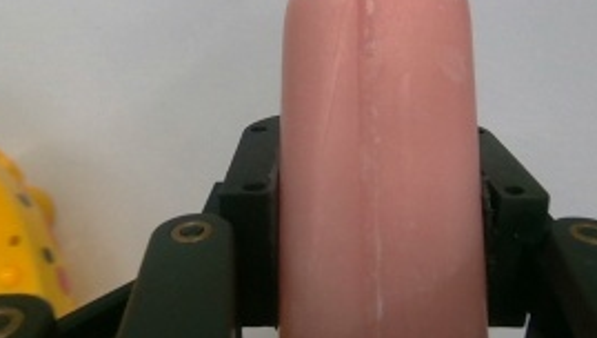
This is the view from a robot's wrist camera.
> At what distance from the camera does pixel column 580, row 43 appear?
22.8 centimetres
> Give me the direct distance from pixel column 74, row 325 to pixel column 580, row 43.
24.7 centimetres
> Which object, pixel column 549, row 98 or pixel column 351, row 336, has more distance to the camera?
Pixel column 549, row 98
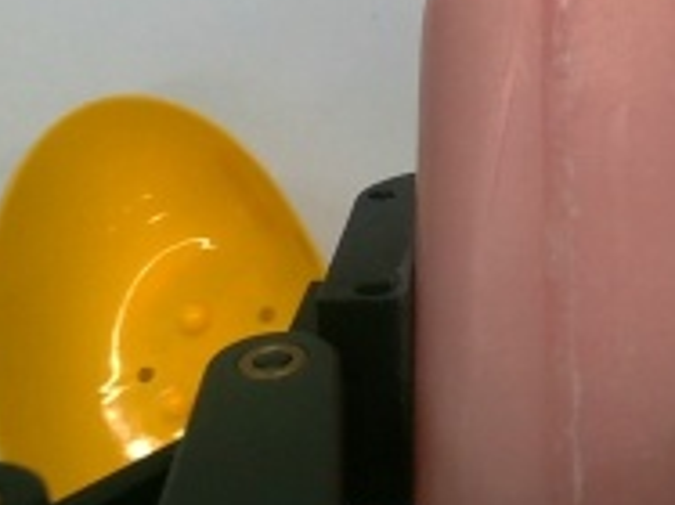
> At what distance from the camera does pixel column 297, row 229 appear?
17.9 centimetres
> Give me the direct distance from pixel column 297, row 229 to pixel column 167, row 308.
4.2 centimetres
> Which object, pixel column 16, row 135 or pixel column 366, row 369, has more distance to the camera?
Pixel column 16, row 135
